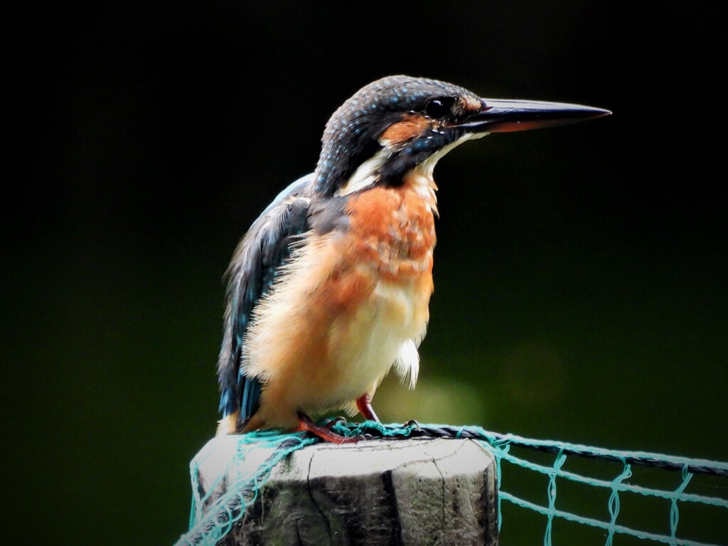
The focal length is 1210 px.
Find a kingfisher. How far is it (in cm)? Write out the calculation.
Position in the image: (352, 256)
Opposite edges: (241, 431), (456, 87)
Size in pixels = √((456 - 241)² + (431 - 87)²) = 406 px
Physical size ≈ 11.3 cm
Distance = focal length × physical size / size in pixels = 1210 × 11.3 / 406 = 33.7 cm
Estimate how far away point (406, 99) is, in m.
0.334
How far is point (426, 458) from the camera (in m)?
0.255
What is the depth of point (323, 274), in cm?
32.5
